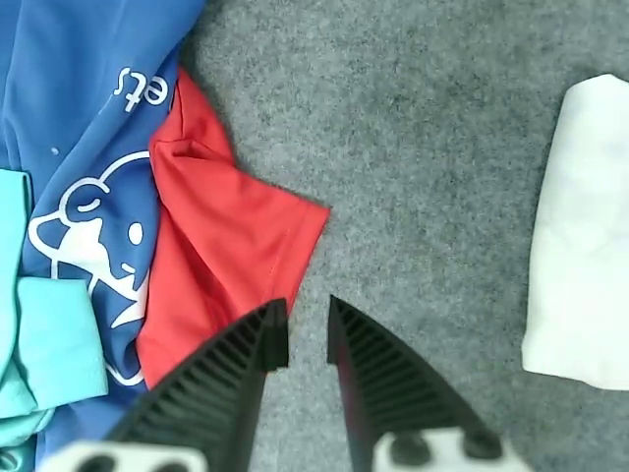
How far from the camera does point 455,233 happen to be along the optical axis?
9.67 inches

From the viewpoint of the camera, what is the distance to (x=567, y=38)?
0.23m

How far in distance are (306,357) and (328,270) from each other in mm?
53

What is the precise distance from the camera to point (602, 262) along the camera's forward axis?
233 millimetres

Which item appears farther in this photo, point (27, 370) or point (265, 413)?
point (265, 413)

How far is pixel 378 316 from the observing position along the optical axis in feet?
0.83

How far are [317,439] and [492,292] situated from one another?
0.432 ft

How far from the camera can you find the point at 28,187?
0.708 ft

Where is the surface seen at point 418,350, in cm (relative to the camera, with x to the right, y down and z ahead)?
(6.0, 6.5, 25.5)

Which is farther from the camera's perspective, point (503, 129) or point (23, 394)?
point (503, 129)

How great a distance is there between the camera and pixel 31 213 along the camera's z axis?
217 mm

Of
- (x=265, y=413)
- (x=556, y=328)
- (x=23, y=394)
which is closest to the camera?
(x=23, y=394)

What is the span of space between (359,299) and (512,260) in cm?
8.7

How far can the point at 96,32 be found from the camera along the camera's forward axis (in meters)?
0.21

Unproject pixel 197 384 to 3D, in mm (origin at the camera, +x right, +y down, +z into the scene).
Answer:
(-25, 31, 95)

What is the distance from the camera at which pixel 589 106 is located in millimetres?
229

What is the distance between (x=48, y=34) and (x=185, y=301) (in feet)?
0.47

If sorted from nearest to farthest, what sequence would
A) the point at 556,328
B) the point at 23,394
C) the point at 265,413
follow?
the point at 23,394
the point at 556,328
the point at 265,413

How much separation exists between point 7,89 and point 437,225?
0.752 ft

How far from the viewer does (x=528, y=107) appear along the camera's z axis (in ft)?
0.78

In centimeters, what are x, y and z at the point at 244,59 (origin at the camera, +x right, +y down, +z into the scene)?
(-3.7, -9.6, 24.0)

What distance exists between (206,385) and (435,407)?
1.85 inches

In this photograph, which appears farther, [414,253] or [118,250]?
[414,253]
